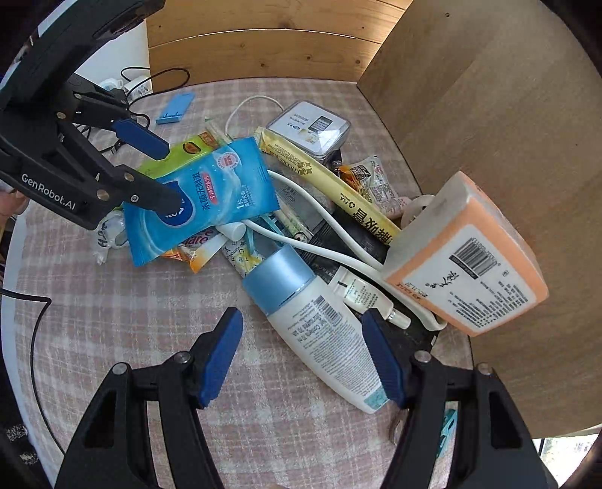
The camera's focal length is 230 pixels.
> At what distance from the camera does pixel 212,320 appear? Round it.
16 cm
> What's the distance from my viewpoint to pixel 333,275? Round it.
17 cm
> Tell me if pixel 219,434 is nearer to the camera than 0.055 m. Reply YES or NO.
NO
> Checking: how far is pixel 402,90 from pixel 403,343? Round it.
31 cm
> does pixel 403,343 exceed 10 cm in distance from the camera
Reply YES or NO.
NO
